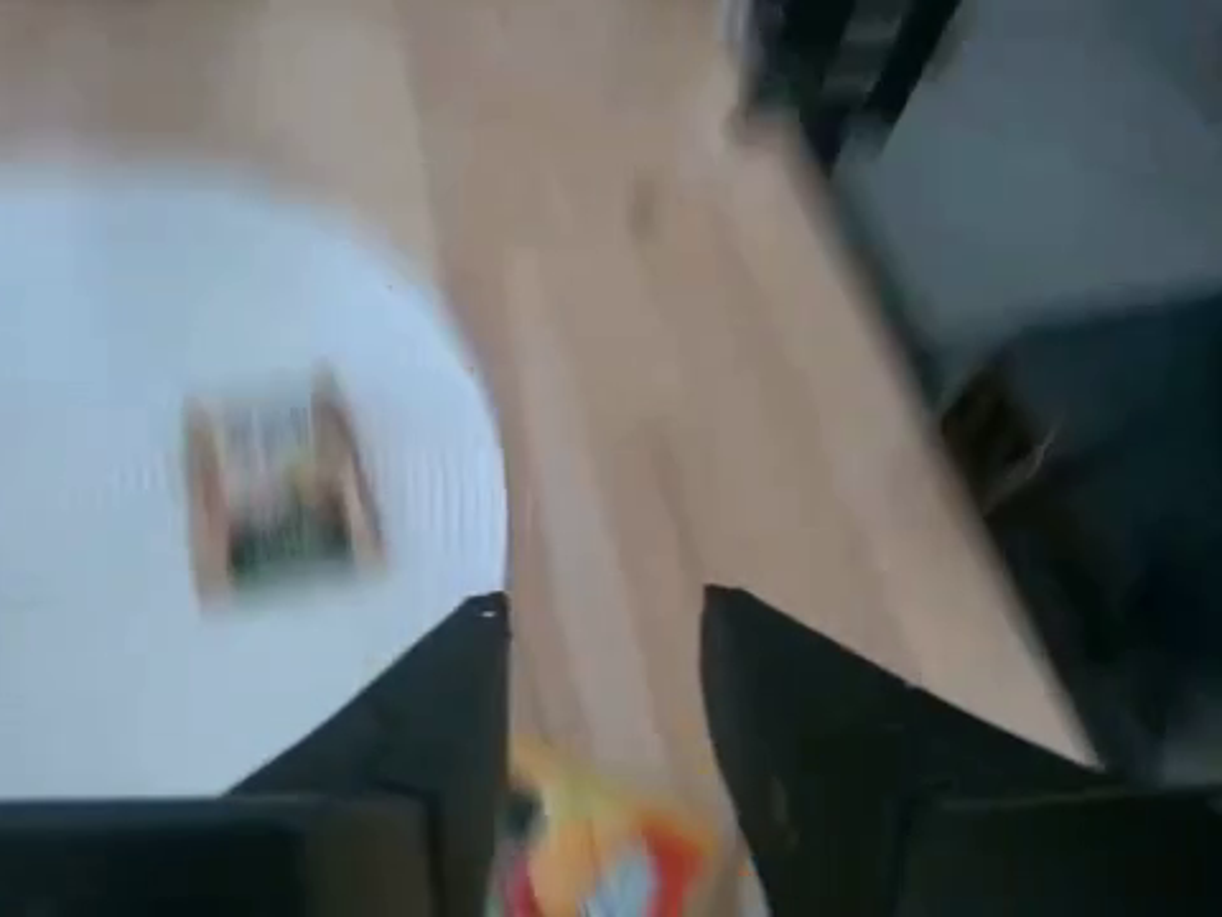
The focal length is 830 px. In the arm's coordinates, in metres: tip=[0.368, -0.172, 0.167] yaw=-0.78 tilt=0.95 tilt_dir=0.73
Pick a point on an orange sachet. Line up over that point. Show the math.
Orange sachet: pixel (589, 854)
Spot straight below the gripper: (508, 841)
Offset right in the image ≈ 0.024 m
Offset up in the image ≈ -0.004 m
Image right, in the arm's axes = (cos(yaw), sin(yaw)) = (cos(-0.78), sin(-0.78)) = (0.711, -0.703)
Image up, in the arm's axes = (-sin(yaw), cos(yaw)) = (0.703, 0.711)
Move = offset right · image right + offset up · image up = 0.024 · (0.711, -0.703) + (-0.004) · (0.703, 0.711) = (0.014, -0.020) m
New position = tip + move = (0.368, -0.172) + (0.014, -0.020) = (0.382, -0.192) m
Length of the move = √(0.014² + (-0.020)²) = 0.024 m
Lined up already (within 0.02 m)? 0.024 ≥ 0.02, so no
